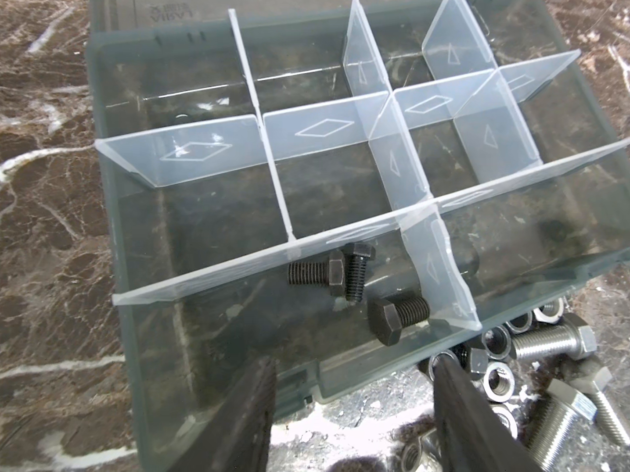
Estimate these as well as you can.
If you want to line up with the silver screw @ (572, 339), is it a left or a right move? right
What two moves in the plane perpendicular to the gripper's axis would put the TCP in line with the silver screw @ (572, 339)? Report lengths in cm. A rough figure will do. right by 14 cm; down by 6 cm
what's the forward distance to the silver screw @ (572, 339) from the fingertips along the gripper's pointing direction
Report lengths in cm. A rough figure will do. 7 cm
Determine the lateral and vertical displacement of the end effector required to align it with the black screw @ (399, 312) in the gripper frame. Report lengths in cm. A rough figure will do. right by 3 cm; down by 4 cm
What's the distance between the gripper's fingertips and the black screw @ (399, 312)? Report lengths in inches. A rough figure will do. 3 in
